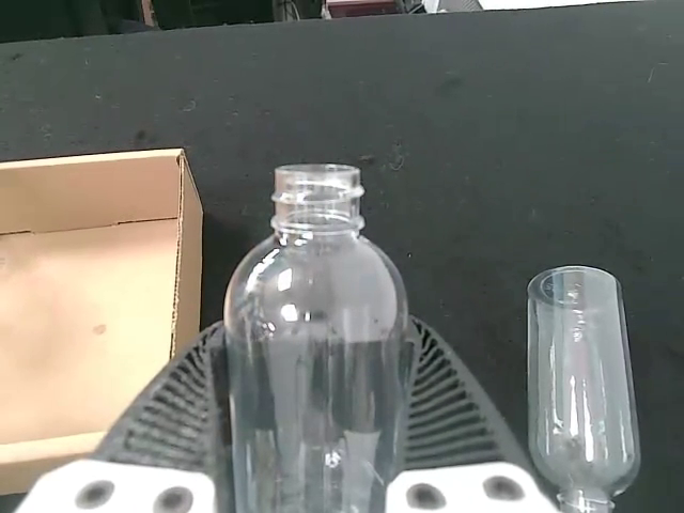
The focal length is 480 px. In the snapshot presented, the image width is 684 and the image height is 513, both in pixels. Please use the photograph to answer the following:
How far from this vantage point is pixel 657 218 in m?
0.274

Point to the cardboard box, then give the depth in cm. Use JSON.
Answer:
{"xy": [96, 277], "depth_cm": 26.4}

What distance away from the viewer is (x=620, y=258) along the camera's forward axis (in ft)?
0.857

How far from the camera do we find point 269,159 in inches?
12.24

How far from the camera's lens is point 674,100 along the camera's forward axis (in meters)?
0.325

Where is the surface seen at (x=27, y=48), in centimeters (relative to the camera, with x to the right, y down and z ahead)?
(-24.3, -16.2, 38.3)

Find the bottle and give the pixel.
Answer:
(319, 267)

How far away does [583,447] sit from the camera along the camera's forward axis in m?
0.175

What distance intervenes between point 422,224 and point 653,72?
21.5 cm

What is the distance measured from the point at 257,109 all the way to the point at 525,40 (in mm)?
206

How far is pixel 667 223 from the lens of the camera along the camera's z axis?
0.272 meters

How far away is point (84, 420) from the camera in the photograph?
0.735 feet

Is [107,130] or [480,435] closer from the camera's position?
[480,435]

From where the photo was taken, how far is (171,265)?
267 mm

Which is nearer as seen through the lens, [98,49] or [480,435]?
[480,435]

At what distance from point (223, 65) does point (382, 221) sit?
18.4cm

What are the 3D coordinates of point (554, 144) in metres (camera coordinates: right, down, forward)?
(0.138, -0.068, 0.307)

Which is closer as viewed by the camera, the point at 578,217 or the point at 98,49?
the point at 578,217

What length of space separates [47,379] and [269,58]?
261 millimetres
